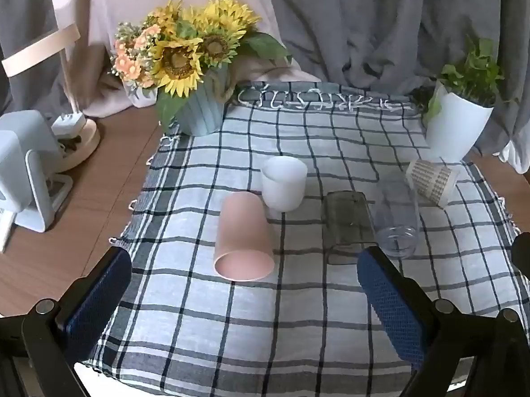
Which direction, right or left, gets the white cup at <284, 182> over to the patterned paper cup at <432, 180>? right
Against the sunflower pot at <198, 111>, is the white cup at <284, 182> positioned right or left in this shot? right
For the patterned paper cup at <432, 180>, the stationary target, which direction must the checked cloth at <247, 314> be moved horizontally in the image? right
